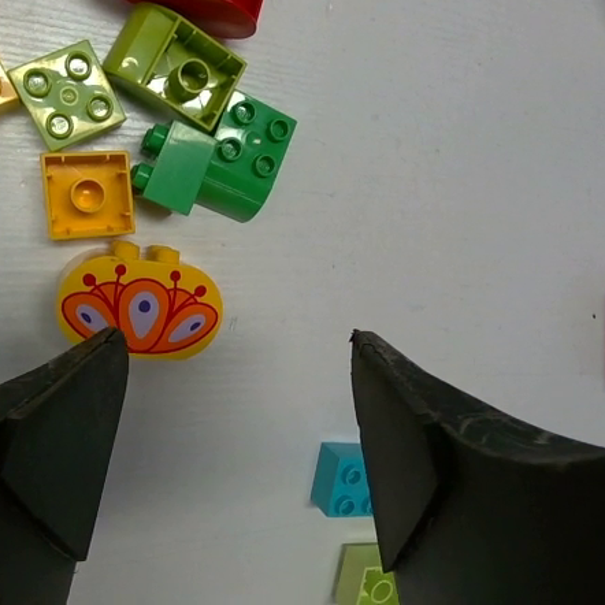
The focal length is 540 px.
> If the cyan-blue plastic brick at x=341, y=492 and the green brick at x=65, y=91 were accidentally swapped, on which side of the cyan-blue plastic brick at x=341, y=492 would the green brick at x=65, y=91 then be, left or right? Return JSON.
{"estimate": "right"}
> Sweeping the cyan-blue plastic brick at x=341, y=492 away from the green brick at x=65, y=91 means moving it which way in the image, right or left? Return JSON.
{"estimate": "right"}
